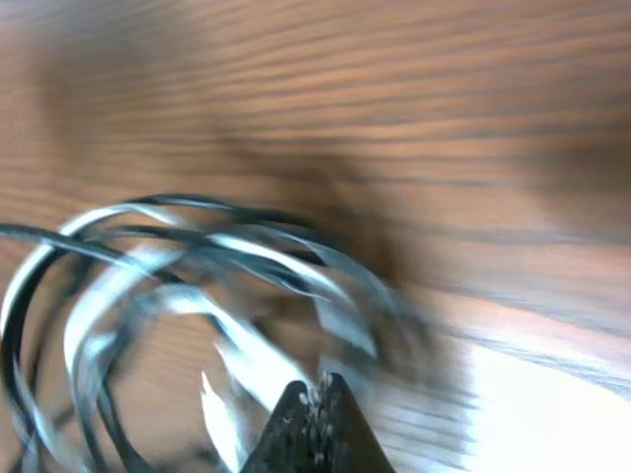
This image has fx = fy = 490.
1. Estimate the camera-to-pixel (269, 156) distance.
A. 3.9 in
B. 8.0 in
B
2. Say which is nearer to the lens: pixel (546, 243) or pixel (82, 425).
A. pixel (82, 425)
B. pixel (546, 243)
B
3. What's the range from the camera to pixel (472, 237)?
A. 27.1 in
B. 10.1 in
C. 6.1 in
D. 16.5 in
C
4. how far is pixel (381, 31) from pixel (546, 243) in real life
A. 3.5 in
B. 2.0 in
A
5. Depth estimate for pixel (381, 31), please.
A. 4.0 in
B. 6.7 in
B
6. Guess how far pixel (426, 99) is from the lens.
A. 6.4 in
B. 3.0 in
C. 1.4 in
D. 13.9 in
A
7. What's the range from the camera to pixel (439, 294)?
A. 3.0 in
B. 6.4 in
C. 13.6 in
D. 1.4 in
B
